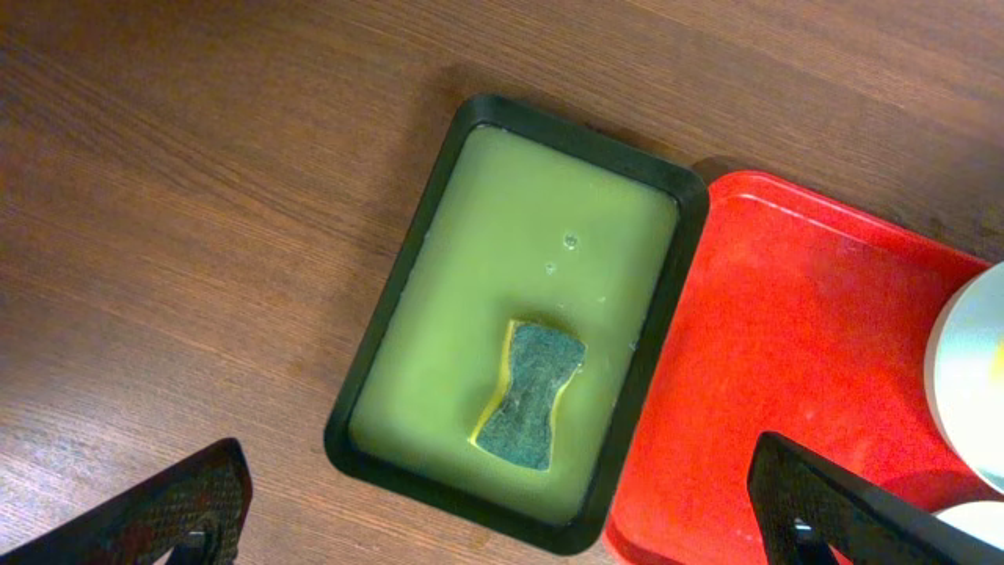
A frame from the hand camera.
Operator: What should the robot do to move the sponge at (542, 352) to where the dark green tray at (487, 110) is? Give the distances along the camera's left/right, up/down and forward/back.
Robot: left by 38 mm, up by 172 mm and forward by 14 mm
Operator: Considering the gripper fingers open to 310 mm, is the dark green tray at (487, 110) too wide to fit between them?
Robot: no
